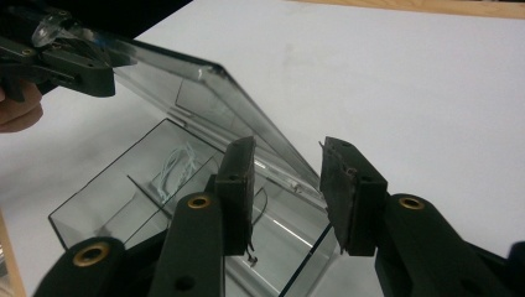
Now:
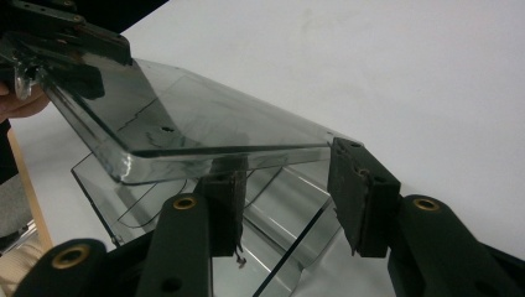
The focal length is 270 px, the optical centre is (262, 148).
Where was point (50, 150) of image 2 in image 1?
[28, 185]
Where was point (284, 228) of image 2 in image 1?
[263, 276]
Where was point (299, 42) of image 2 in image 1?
[280, 79]
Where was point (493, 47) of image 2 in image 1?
[457, 94]
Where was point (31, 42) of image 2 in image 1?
moved
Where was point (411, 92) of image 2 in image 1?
[384, 136]
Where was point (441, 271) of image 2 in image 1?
on the gripper
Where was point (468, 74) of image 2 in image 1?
[435, 120]
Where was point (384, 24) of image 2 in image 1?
[360, 64]
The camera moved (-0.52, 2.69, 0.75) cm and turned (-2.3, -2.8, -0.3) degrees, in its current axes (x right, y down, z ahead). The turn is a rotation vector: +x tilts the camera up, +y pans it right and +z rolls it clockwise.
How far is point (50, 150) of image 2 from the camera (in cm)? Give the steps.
Same point in image 1: (28, 185)
Lens distortion: small
Without the rotation = (28, 185) rotated by (2.3, 2.8, 0.3) degrees = (51, 172)
Disparity in y = 172 − 150 = 22 px
Pixels from centre = 172 − 148 = 24 px
Depth = (focal length × move down − pixels from centre × move ahead) ÷ disparity = (270 × 2.69 − 24 × 0.75) ÷ 22 = (726.3 − 18) ÷ 22 = 708.3 ÷ 22 = 32.2 cm
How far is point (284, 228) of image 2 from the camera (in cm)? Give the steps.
Same point in image 1: (263, 276)
Lens distortion: small
Without the rotation = (263, 276) rotated by (2.3, 2.8, 0.3) degrees = (275, 263)
Disparity in y = 263 − 228 = 35 px
Pixels from centre = 263 − 148 = 115 px
Depth = (focal length × move down − pixels from centre × move ahead) ÷ disparity = (270 × 2.69 − 115 × 0.75) ÷ 35 = (726.3 − 86.25) ÷ 35 = 640.05 ÷ 35 = 18.3 cm
